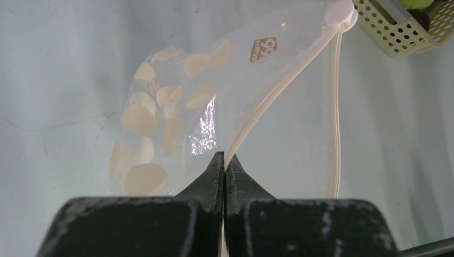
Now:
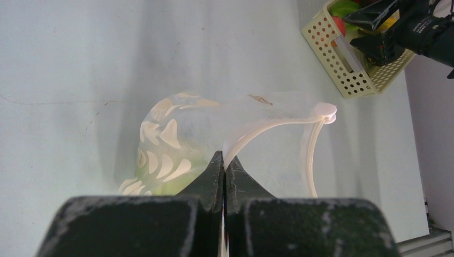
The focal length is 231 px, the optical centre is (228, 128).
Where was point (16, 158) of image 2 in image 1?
[40, 181]
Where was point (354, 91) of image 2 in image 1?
[403, 47]
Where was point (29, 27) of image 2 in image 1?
[25, 54]
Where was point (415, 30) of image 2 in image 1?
out of view
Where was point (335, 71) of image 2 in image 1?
[373, 26]
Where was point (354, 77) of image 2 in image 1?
[399, 30]
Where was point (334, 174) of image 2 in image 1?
[381, 156]
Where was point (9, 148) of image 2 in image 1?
[32, 173]
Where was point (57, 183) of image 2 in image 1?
hidden
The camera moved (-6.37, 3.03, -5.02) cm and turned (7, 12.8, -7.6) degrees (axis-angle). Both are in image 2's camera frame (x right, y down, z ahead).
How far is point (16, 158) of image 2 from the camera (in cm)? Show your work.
In image 1: (40, 181)
Lens distortion: small
With the camera's turn undone = (40, 181) rotated by (-7, -12.8, 7.6) degrees = (-87, 193)
Parallax in x = -87 - 16 = -103 px
Pixels from centre = -87 - 228 = -315 px
Depth = (focal length × move right - pixels from centre × move ahead) / parallax = (231 × (-6.37) - (-315) × (-5.02)) / (-103) = (-1471.47 - 1581.3) / (-103) = -3052.77 / (-103) = 29.6 cm
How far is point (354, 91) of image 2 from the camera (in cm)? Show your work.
In image 1: (403, 47)
Lens distortion: small
With the camera's turn undone = (403, 47) rotated by (-7, -12.8, 7.6) degrees = (335, 103)
Parallax in x = 335 - 354 = -19 px
Pixels from centre = 335 - 228 = 107 px
Depth = (focal length × move right - pixels from centre × move ahead) / parallax = (231 × (-6.37) - 107 × (-5.02)) / (-19) = (-1471.47 - (-537.14)) / (-19) = -934.33 / (-19) = 49.2 cm
